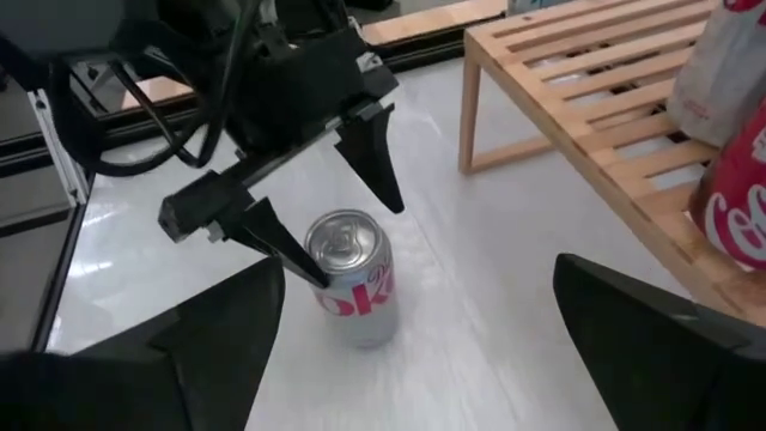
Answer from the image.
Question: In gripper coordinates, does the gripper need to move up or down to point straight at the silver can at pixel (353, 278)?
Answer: down

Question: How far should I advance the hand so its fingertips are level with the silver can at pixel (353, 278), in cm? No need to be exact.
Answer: 12 centimetres

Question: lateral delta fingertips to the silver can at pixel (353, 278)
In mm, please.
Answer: left by 29 millimetres

